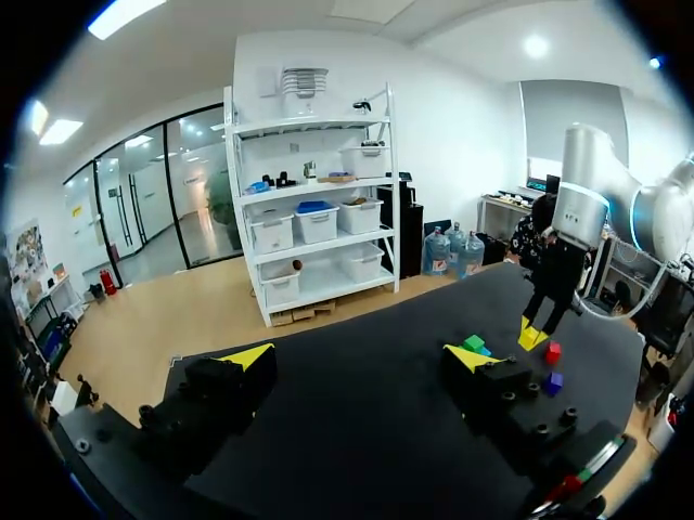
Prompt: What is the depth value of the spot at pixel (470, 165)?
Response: approx. 225.2 centimeters

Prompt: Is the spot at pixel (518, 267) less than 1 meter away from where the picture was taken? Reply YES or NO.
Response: YES

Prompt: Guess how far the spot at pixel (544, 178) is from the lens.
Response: approx. 213.7 centimeters

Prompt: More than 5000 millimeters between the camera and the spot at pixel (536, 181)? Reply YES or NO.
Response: NO

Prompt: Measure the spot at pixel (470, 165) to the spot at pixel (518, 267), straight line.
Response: approx. 202.7 centimeters

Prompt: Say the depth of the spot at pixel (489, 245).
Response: approx. 209.3 centimeters

